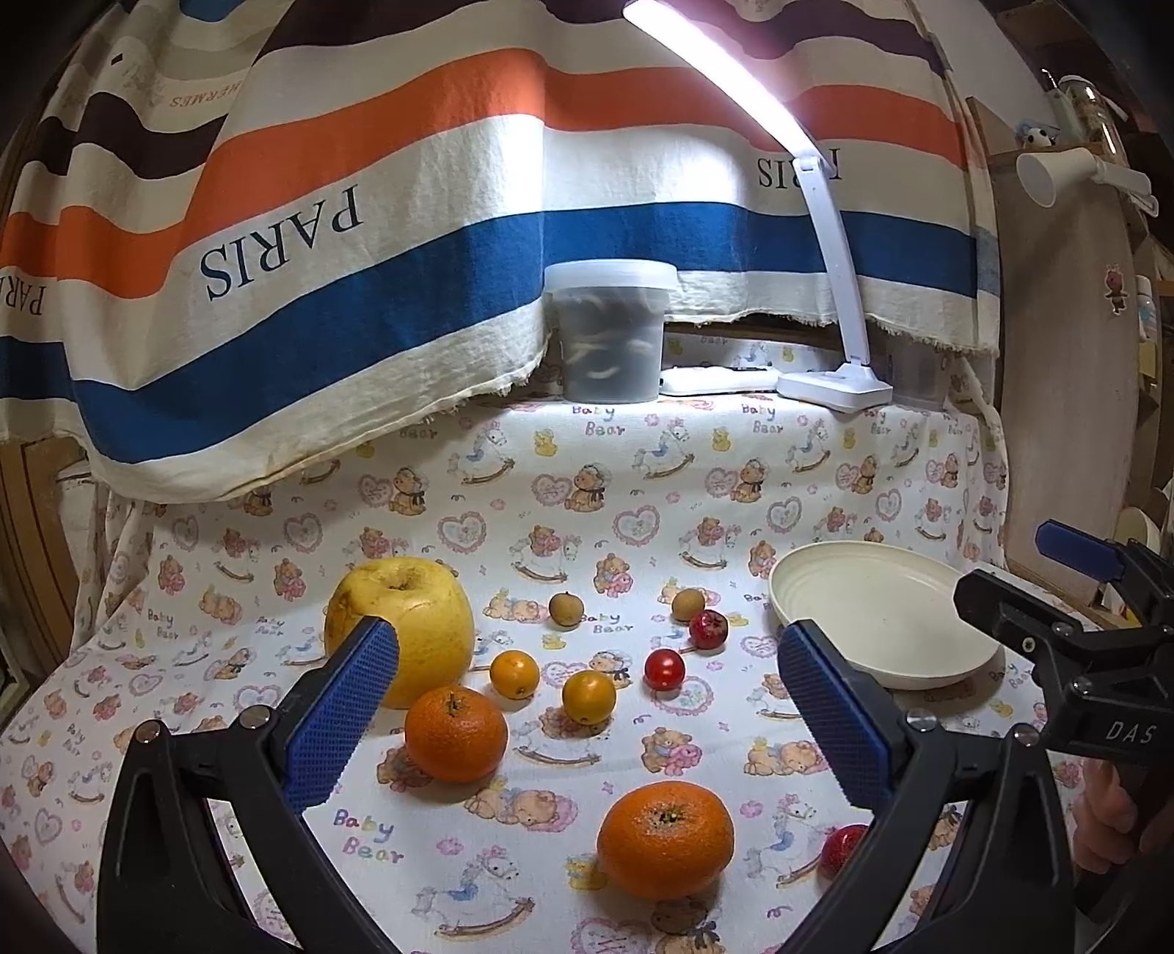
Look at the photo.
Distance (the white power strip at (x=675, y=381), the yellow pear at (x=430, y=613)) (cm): 27
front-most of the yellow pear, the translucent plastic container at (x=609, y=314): yellow pear
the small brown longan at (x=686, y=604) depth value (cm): 31
